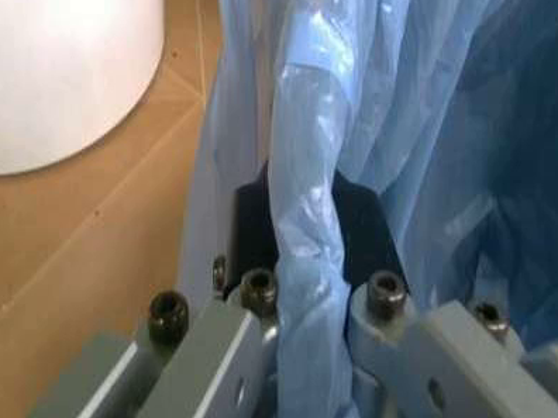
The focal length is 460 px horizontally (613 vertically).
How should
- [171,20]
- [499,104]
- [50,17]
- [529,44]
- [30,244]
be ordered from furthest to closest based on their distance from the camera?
[171,20], [30,244], [50,17], [499,104], [529,44]

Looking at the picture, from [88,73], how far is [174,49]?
167 millimetres

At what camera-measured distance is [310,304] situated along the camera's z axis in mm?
89

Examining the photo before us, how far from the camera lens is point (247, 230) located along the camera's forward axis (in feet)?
0.357

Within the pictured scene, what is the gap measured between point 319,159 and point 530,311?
0.229 m

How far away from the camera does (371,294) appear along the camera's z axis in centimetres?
9.1

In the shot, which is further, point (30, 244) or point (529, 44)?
point (30, 244)

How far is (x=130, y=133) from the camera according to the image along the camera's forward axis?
52.6 centimetres

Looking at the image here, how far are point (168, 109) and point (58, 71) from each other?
0.149 m

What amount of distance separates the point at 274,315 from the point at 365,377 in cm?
2.0

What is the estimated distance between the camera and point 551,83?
0.211 m

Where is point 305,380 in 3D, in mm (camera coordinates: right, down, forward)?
(5, 25, 92)

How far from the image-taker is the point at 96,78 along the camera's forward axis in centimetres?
45.6

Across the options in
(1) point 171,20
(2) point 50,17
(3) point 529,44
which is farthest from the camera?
(1) point 171,20

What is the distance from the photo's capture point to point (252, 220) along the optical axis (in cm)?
11.1

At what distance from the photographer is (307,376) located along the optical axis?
0.299 ft

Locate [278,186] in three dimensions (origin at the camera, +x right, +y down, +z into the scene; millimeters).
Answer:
(0, -3, 92)

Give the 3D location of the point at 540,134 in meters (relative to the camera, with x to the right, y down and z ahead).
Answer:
(0.129, -0.028, 0.231)

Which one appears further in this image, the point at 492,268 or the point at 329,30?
the point at 492,268

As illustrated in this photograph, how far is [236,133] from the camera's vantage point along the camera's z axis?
143 millimetres

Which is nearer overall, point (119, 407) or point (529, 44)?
point (119, 407)

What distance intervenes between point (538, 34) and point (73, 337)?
400mm

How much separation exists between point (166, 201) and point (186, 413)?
0.438 meters
